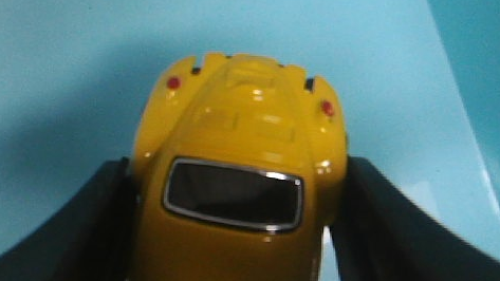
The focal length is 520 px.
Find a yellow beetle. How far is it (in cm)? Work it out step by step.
Pixel: (240, 155)
Edges: (139, 200), (335, 212)
Span in the image = √((335 − 139)² + (212 − 200)²) = 196 px
True span ≈ 4.1 cm
Depth = focal length × true span ÷ span in the image = 520 × 4.1 ÷ 196 = 10.9 cm
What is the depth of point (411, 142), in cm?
20.8
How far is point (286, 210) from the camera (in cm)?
9.7
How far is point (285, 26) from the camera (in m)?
0.21
